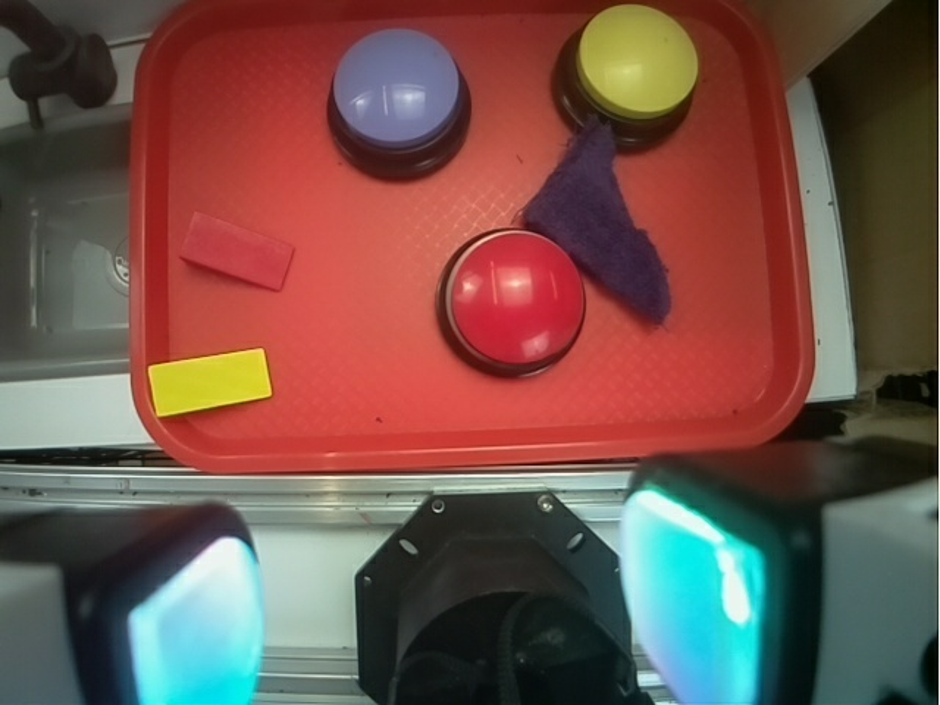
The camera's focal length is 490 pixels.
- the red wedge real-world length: 61 mm.
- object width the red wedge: 29 mm.
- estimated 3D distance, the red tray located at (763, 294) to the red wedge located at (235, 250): 326 mm.
